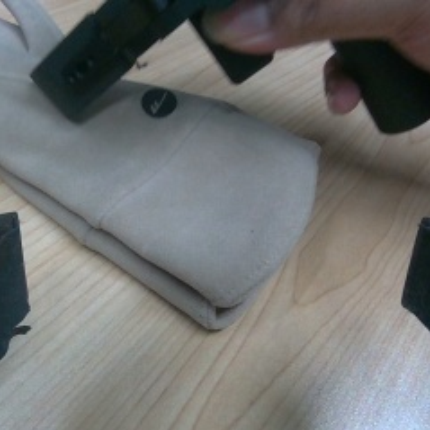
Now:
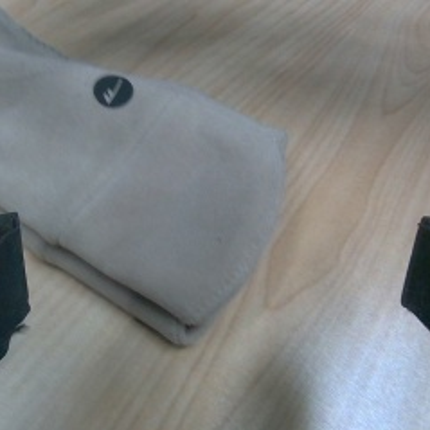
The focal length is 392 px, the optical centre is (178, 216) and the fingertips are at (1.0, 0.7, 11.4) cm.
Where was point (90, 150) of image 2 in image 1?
[136, 150]
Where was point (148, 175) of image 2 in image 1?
[188, 172]
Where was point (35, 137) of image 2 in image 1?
[87, 138]
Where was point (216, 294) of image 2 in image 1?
[248, 278]
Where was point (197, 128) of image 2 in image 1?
[233, 135]
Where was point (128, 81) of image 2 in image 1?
[173, 95]
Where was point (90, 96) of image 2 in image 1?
[139, 107]
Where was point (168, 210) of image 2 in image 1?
[204, 204]
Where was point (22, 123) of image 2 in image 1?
[76, 126]
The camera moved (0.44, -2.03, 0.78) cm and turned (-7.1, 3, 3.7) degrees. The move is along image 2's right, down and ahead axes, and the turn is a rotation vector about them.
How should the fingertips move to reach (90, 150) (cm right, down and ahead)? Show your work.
Match in image 1: (136, 150)
Lens distortion: small
With the camera's turn undone = (136, 150) rotated by (7.1, -3, -3.7) degrees = (108, 102)
Parallax in y = 102 - 150 = -48 px
Pixels from centre = 102 - 216 = -114 px
Depth = (focal length × move down - pixels from centre × move ahead) / parallax = (392 × (-2.03) - (-114) × 0.78) / (-48) = (-795.76 - (-88.92)) / (-48) = -706.84 / (-48) = 14.7 cm
Right of the camera = (x - centre x) × depth / focal length = (90 - 178) × 14.7 / 392 = -3.3 cm
Down from the camera = (y - centre y) × depth / focal length = (150 - 216) × 14.7 / 392 = -2.5 cm
From the fingertips = (right, down, depth) - fingertips = (-3.3, -2.5, 14.7) - (1.0, 0.7, 11.4) = (-4.3, -3.2, 3.3) cm
Between the fingers? no
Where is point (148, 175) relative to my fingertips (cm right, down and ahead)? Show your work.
Match in image 1: (188, 172)
Lens distortion: small
With the camera's turn undone = (188, 172) rotated by (7.1, -3, -3.7) degrees = (163, 122)
Parallax in y = 122 - 175 = -53 px
Pixels from centre = 122 - 216 = -94 px
Depth = (focal length × move down - pixels from centre × move ahead) / parallax = (392 × (-2.03) - (-94) × 0.78) / (-53) = (-795.76 - (-73.32)) / (-53) = -722.44 / (-53) = 13.6 cm
Right of the camera = (x - centre x) × depth / focal length = (148 - 178) × 13.6 / 392 = -1.0 cm
Down from the camera = (y - centre y) × depth / focal length = (175 - 216) × 13.6 / 392 = -1.4 cm
From the fingertips = (right, down, depth) - fingertips = (-1.0, -1.4, 13.6) - (1.0, 0.7, 11.4) = (-2.0, -2.1, 2.2) cm
Between the fingers? no
